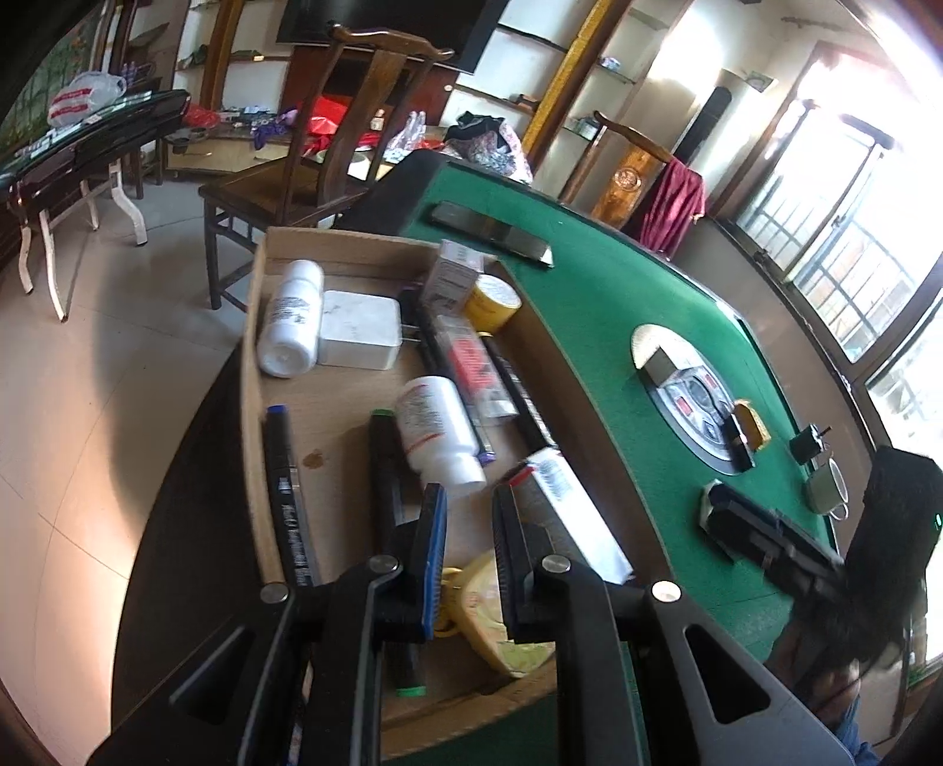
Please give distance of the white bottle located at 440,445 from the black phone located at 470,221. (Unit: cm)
~34.1 centimetres
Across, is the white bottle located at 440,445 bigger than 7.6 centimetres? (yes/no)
No
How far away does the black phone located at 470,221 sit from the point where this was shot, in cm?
~41.2 centimetres
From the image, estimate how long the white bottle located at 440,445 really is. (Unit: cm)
~6.4 centimetres
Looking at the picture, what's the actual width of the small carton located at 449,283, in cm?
~3.4 centimetres
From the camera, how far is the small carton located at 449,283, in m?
~0.261 metres
